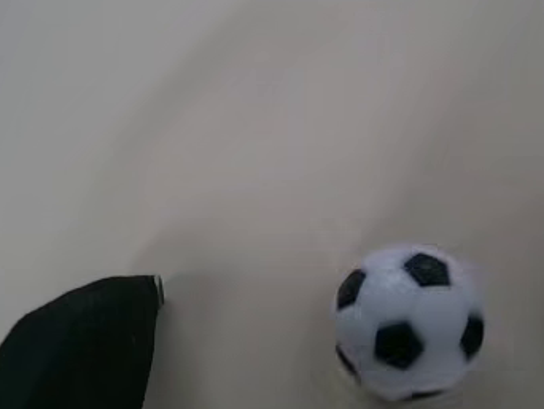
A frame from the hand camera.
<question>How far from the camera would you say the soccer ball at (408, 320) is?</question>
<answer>roughly 8.2 cm</answer>
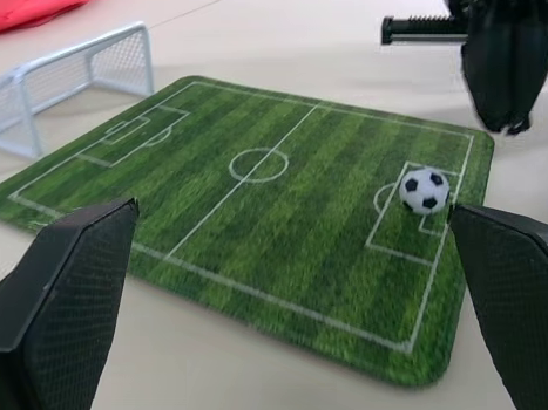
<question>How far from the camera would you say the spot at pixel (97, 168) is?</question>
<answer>roughly 25.7 cm</answer>
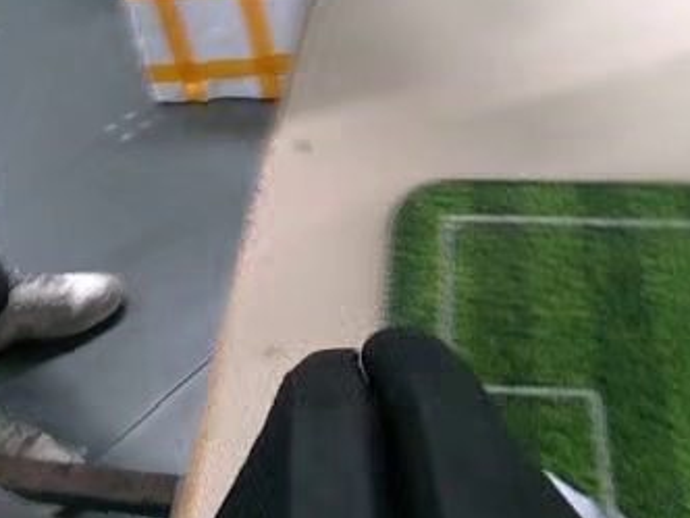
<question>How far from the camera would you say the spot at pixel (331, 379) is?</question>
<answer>roughly 8.1 cm</answer>
